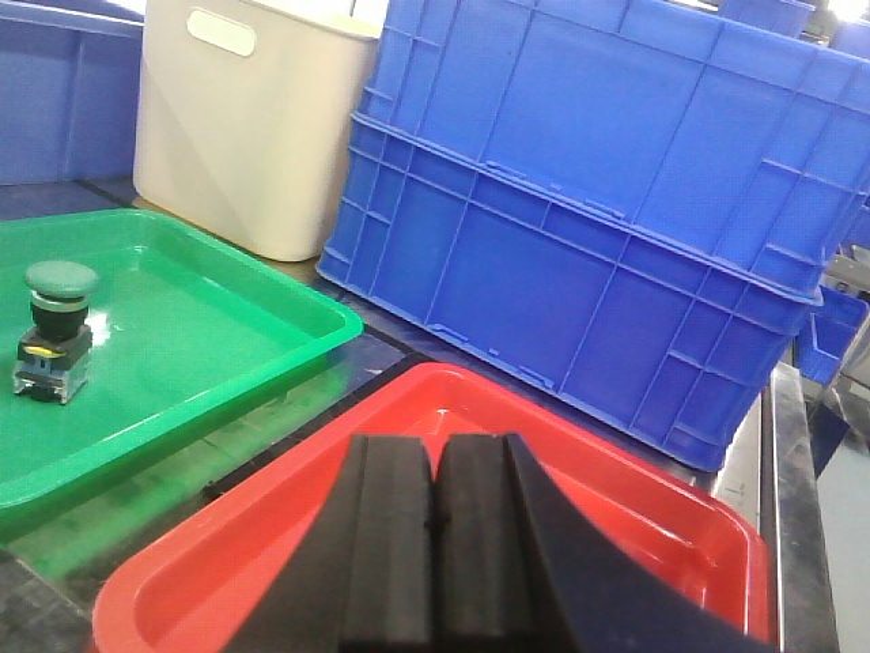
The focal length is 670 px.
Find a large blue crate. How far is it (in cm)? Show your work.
Position in the image: (650, 336)
Opposite edges: (339, 207), (760, 387)
Size in pixels = sqrt((760 - 339)^2 + (387 - 207)^2) = 458 px
Physical size: about 39.6 cm
Distance = focal length * physical size / size in pixels = 670 * 39.6 / 458 = 57.9 cm
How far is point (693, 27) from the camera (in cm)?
48.5
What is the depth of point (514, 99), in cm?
55.2
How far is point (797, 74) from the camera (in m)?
0.464
